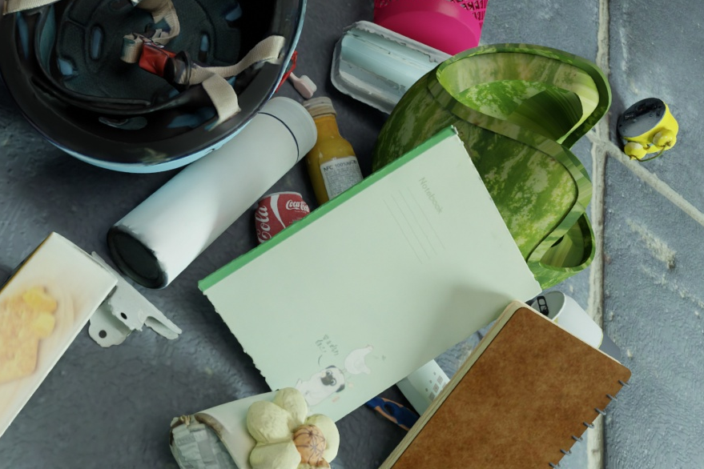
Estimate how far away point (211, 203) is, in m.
0.63
